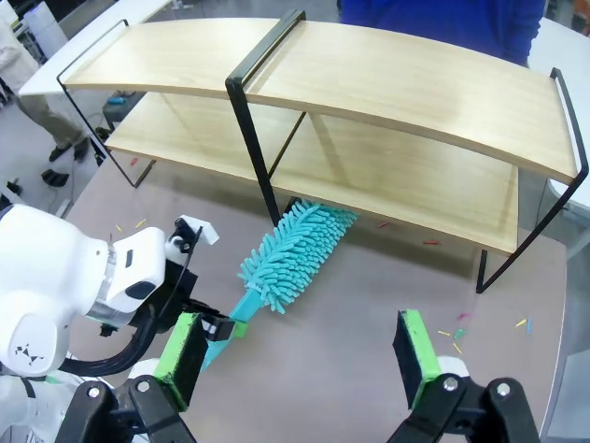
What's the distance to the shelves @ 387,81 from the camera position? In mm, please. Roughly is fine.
It's about 357 millimetres away.

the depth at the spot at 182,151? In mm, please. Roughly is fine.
The camera is 595 millimetres from the spot at 182,151.

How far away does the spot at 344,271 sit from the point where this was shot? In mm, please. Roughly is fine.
The depth is 609 millimetres.

